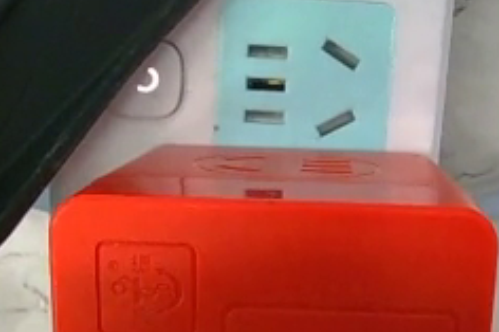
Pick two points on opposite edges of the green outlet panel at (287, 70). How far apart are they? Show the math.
True size: about 3.3 cm
Endpoints: (218, 68), (389, 75)
Size in pixels = sqrt((389 - 218)^2 + (75 - 68)^2) = 171 px
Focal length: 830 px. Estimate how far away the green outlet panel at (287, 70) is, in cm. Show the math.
Distance = focal length * true size / size in pixels = 830 * 3.3 / 171 = 16.0 cm
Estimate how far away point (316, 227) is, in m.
0.103
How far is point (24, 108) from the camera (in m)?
0.140
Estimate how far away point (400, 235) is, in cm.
10.3
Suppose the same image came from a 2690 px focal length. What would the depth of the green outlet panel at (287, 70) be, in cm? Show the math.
Distance = focal length * true size / size in pixels = 2690 * 3.3 / 171 = 51.9 cm
